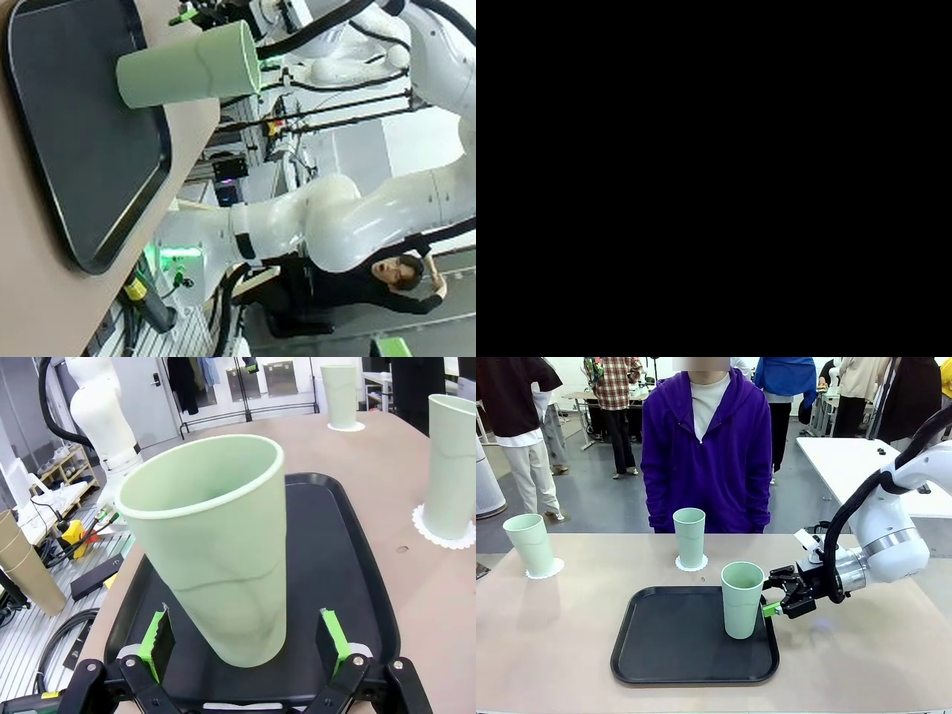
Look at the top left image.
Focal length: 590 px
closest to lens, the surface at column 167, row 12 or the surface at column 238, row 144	the surface at column 167, row 12
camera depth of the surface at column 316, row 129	2.84 meters
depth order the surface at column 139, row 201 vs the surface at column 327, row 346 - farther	the surface at column 327, row 346
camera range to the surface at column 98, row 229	0.57 meters
